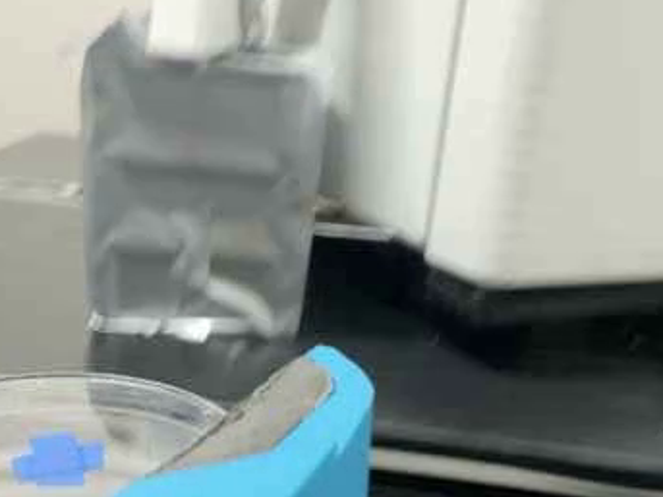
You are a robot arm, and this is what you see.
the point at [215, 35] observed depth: 13 inches.
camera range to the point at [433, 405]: 12 inches.
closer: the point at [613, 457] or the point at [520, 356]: The point at [613, 457].
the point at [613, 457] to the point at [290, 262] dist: 6 inches.
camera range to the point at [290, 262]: 13 inches.
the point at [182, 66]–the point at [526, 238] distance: 6 inches.
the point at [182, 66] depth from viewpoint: 13 inches.
